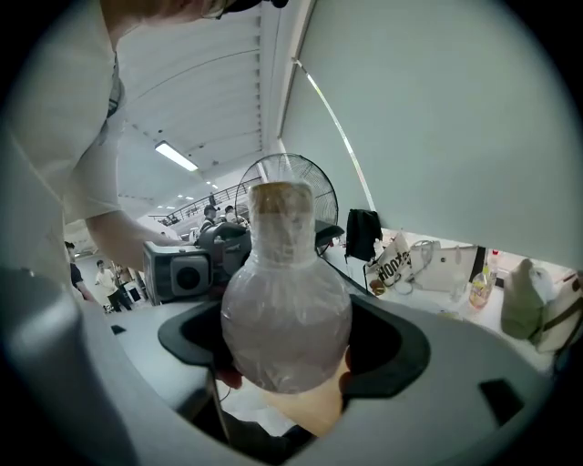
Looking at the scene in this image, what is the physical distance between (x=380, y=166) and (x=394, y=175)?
134mm

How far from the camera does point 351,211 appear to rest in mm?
1226

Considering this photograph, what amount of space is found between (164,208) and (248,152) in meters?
3.05

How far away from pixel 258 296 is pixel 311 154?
1961mm

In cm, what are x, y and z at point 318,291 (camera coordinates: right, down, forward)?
(1.7, 3.7, 7.9)

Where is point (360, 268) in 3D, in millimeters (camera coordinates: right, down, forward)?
(698, 388, 1277)

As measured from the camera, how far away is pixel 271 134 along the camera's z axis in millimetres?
2493

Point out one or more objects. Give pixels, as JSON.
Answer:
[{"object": "fan", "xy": [322, 193]}]

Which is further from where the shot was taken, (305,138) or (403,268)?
(305,138)

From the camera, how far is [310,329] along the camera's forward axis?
6.8 cm

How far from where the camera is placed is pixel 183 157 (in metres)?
1.90

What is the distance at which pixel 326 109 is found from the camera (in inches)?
39.58

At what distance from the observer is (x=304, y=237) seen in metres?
0.08

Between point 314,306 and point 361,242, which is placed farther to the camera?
point 361,242

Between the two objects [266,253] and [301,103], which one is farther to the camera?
[301,103]

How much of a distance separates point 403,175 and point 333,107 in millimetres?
814

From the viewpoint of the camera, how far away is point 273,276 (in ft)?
0.26

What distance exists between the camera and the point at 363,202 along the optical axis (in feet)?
3.95
